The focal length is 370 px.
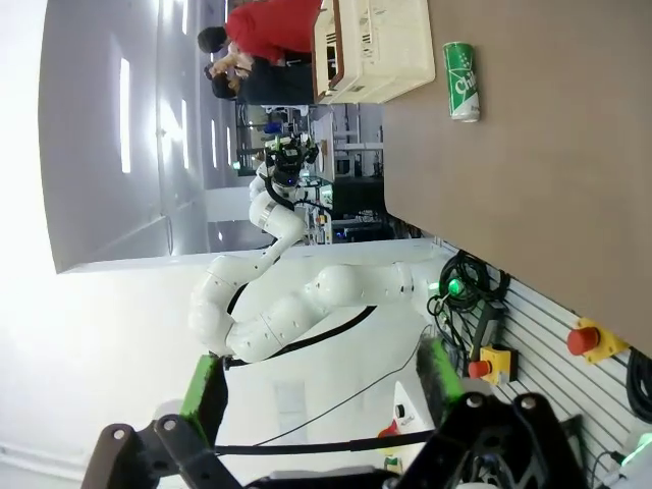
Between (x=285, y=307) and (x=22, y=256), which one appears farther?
(x=22, y=256)

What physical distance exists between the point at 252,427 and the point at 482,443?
1.19m

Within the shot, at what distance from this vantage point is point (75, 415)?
110.4 cm

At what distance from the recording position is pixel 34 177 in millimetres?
1382

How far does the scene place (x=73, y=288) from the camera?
1.07 m

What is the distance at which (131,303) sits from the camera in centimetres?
107.2

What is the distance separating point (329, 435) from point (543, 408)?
3.949ft

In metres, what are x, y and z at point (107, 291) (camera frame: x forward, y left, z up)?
(1.067, 0.686, -0.124)

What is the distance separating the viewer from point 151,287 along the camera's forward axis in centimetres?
106.8

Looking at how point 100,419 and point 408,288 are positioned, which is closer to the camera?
point 408,288

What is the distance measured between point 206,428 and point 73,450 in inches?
62.32

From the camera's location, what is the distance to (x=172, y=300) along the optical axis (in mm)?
1072

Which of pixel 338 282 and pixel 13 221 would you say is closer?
pixel 338 282

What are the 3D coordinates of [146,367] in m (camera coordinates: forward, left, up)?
(1.093, 0.568, -0.374)

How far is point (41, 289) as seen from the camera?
3.498ft

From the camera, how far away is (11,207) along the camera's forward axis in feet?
4.50

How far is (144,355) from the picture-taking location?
3.572 ft

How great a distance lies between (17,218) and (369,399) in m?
1.78

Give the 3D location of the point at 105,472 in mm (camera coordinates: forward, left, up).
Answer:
(80, 61, -62)

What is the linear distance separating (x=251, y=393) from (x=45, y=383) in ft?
2.78

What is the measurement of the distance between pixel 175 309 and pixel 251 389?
1.149 feet
